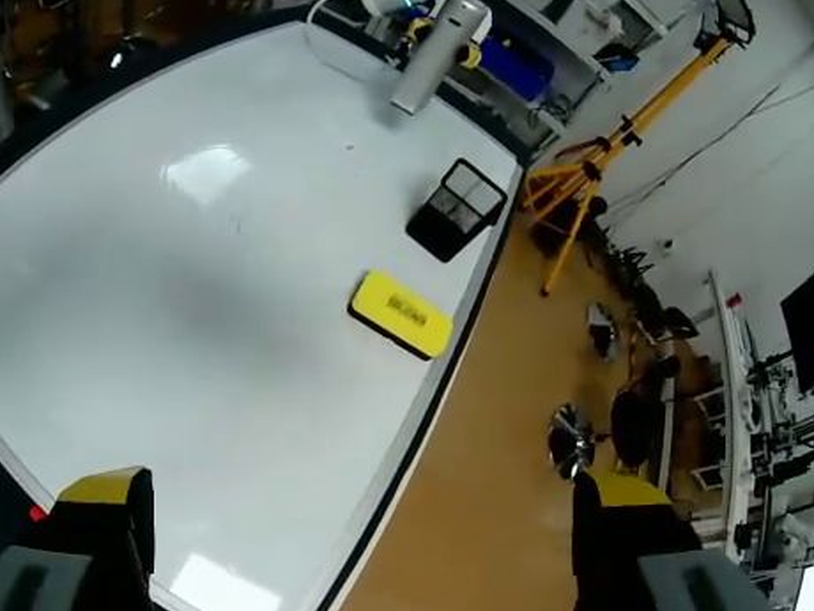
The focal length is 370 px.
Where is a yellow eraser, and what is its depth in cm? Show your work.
Pixel: (383, 305)
Edges: (358, 288), (447, 345)
Size in pixels = √((447 − 358)² + (345 − 288)²) = 106 px
Real size ≈ 11.3 cm
Depth = focal length × real size ÷ size in pixels = 370 × 11.3 ÷ 106 = 39.4 cm
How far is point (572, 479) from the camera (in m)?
1.383
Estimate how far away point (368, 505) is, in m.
0.318
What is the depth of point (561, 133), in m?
1.565
